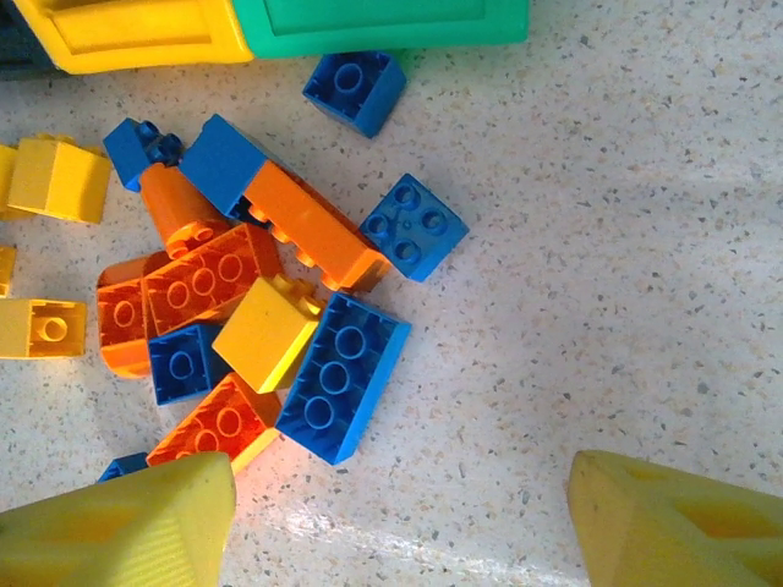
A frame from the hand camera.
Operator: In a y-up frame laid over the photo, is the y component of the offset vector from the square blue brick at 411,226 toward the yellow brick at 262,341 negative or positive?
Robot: Negative.
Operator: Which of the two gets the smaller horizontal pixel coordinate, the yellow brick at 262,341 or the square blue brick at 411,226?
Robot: The yellow brick.
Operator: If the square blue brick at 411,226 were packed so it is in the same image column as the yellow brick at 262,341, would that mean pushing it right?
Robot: No.
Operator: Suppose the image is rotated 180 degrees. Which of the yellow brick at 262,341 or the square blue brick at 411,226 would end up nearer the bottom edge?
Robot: The square blue brick.
